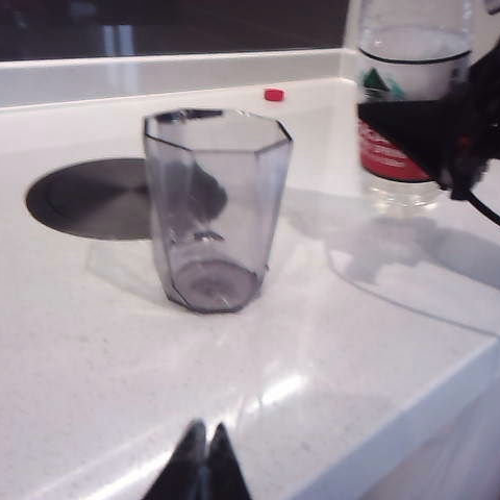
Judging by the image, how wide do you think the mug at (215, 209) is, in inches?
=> 2.8 inches
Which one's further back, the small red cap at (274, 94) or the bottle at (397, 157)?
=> the small red cap
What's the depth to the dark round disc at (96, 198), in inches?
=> 15.8 inches
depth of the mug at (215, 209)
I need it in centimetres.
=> 24.9 centimetres
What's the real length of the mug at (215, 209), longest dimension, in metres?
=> 0.123 metres
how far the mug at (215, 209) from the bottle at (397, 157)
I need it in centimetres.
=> 16.4 centimetres
